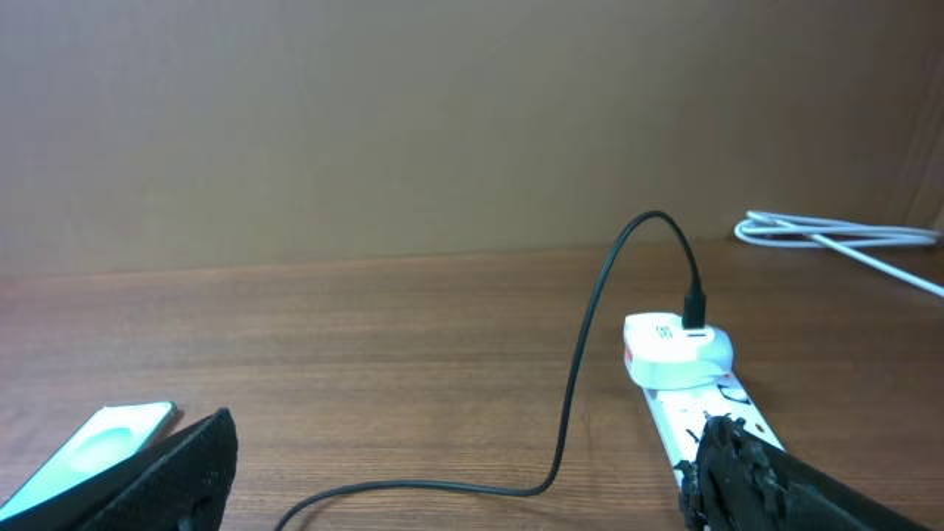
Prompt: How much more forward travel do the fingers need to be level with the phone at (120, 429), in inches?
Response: 7.9 in from the fingertips.

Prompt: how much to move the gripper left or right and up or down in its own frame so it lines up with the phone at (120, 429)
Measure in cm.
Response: The alignment correction needed for the phone at (120, 429) in the tool frame is 26.5 cm left and 19.2 cm down.

